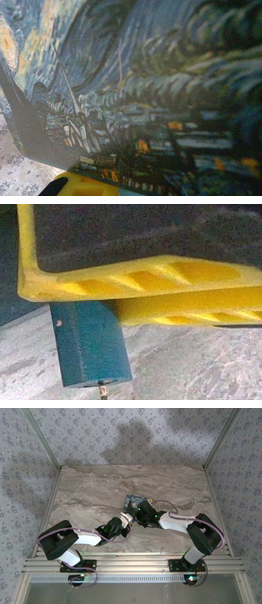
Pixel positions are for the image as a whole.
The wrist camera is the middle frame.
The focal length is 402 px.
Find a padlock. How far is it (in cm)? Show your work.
Location: (90, 344)
Edges: (57, 348), (123, 337)
Size in pixels = √((123 - 57)² + (348 - 337)²) = 67 px
True size ≈ 1.6 cm
Depth = focal length × true size / size in pixels = 402 × 1.6 / 67 = 9.6 cm
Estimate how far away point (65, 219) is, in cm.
6.2
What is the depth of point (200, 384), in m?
0.146
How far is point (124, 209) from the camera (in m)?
0.053
